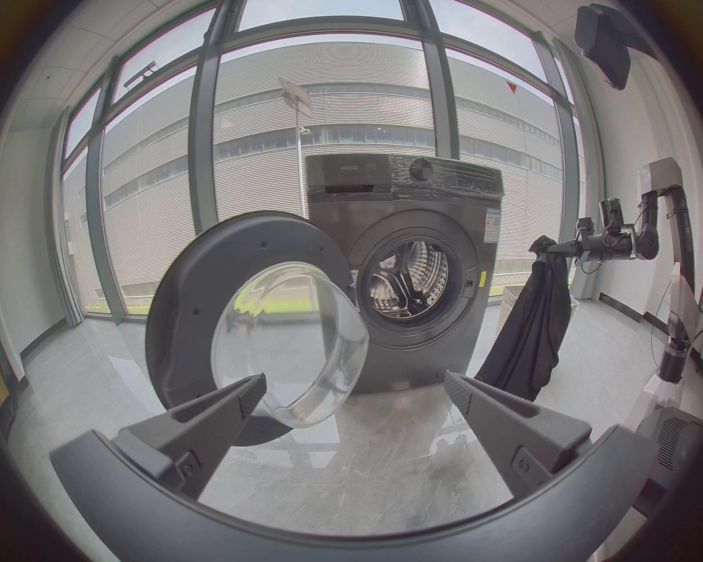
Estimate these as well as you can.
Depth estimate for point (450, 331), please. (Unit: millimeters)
Approximately 613mm.

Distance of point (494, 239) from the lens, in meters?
Approximately 0.511m.

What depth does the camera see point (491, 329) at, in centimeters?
Approximately 103.5cm.

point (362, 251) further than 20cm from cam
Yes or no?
Yes.

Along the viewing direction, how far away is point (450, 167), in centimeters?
Approximately 43.6cm.

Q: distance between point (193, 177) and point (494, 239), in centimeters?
Approximately 145.3cm.

